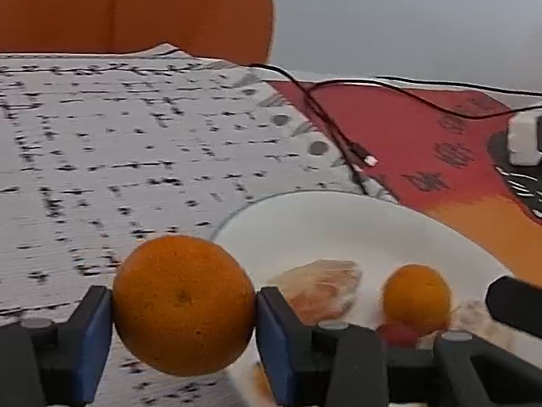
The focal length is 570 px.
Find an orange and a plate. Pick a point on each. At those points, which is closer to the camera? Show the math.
Orange: at (182, 297), depth ≈ 13.8 cm
Plate: at (283, 233), depth ≈ 29.2 cm
Depths: 13.8 < 29.2
Closer to the camera: orange
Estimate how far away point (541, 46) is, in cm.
72.2
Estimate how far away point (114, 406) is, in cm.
21.1
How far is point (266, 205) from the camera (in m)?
0.29
